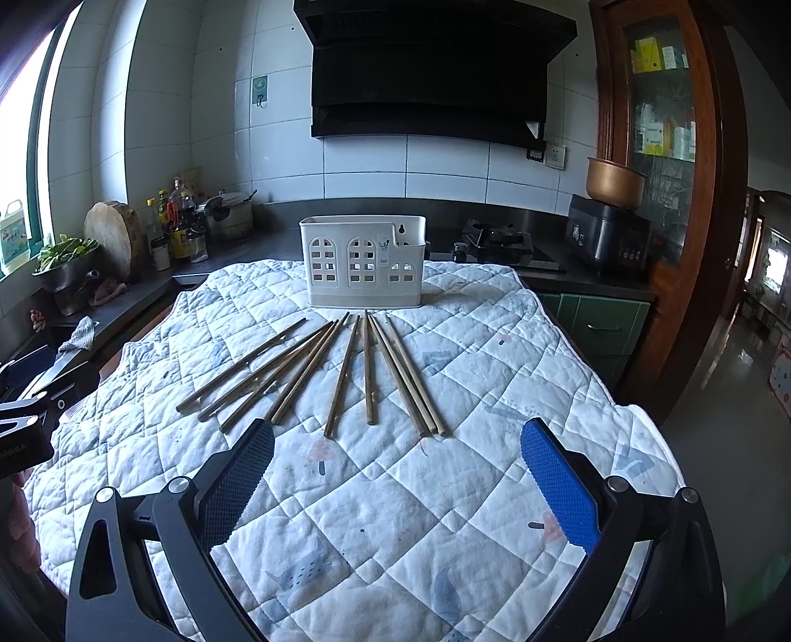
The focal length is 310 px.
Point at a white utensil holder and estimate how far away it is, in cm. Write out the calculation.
Position in the image: (361, 259)
Endpoints: (304, 261), (422, 261)
Apparent span = 422 − 304 = 118 px
Actual span ≈ 18.7 cm
Depth = focal length × actual span ÷ apparent span = 310 × 18.7 ÷ 118 = 49.1 cm
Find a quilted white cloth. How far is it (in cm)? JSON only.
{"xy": [374, 534], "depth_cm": 19.0}
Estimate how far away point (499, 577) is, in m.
0.154
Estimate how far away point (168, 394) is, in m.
0.298
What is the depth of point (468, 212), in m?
1.128
